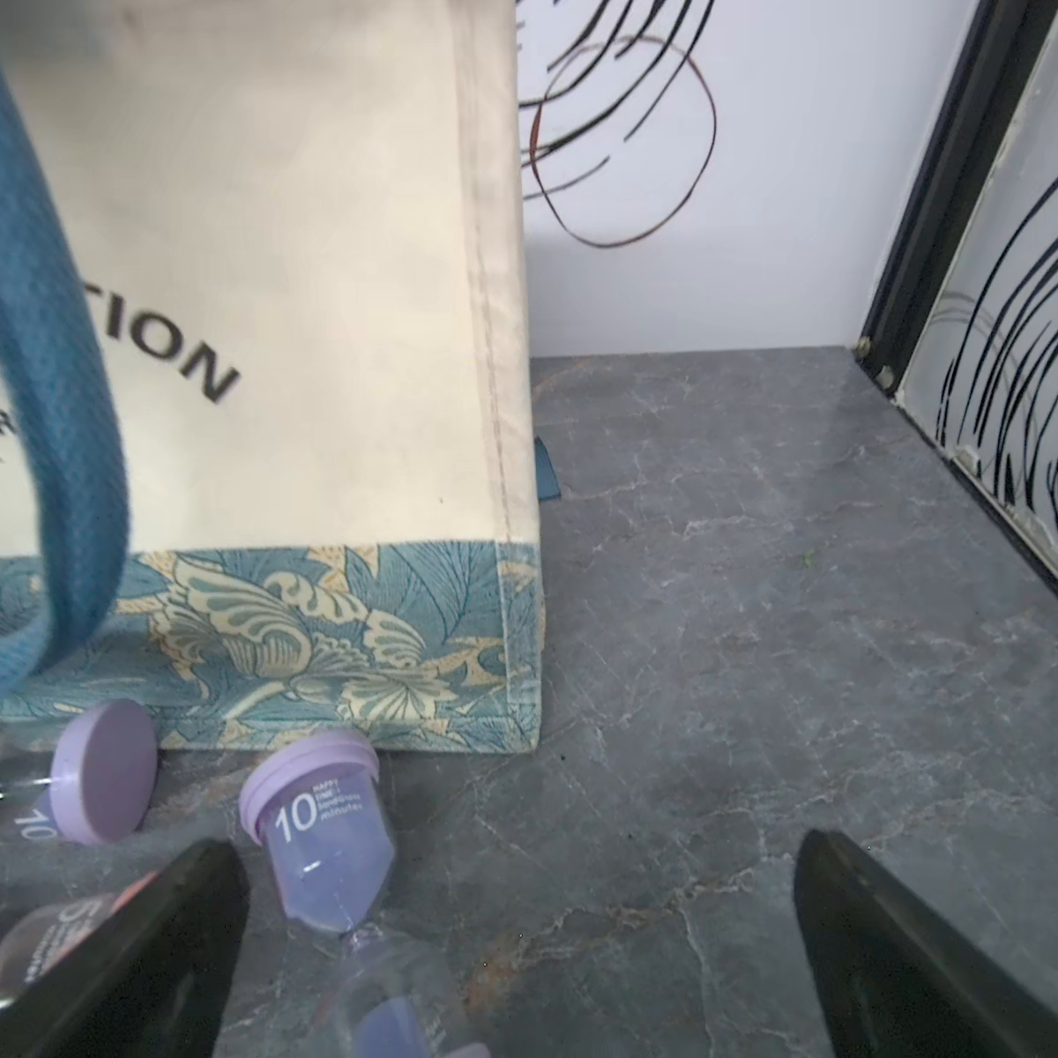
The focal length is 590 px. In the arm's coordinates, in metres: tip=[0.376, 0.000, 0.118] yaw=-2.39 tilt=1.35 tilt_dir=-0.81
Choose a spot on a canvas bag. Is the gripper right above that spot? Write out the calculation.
Canvas bag: at (286, 229)
Where the gripper would land: (541, 1047)
Error right in the image ~ -0.047 m
Error up in the image ~ 0.093 m
Image right, in the arm's axes = (cos(yaw), sin(yaw)) = (cos(-2.39), sin(-2.39)) = (-0.731, -0.683)
Image up, in the arm's axes = (-sin(yaw), cos(yaw)) = (0.683, -0.731)
Move = error right * image right + error up * image up = -0.047 * (-0.731, -0.683) + 0.093 * (0.683, -0.731) = (0.098, -0.036) m
New position = tip + move = (0.376, 0.000) + (0.098, -0.036) = (0.474, -0.036) m
Length of the move = sqrt(0.098**2 + (-0.036)**2) = 0.104 m
Lined up (within 0.02 m)? 0.104 >= 0.02, so no
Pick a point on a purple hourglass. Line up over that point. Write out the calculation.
Purple hourglass: at (323, 853)
Where the gripper would land: (541, 1047)
Error right in the image ~ -0.061 m
Error up in the image ~ 0.035 m
Image right, in the arm's axes = (cos(yaw), sin(yaw)) = (cos(-2.39), sin(-2.39)) = (-0.731, -0.683)
Image up, in the arm's axes = (-sin(yaw), cos(yaw)) = (0.683, -0.731)
Move = error right * image right + error up * image up = -0.061 * (-0.731, -0.683) + 0.035 * (0.683, -0.731) = (0.068, 0.016) m
New position = tip + move = (0.376, 0.000) + (0.068, 0.016) = (0.444, 0.016) m
Length of the move = sqrt(0.068**2 + 0.016**2) = 0.070 m
Lined up before moving (within 0.02 m)? 0.070 >= 0.02, so no
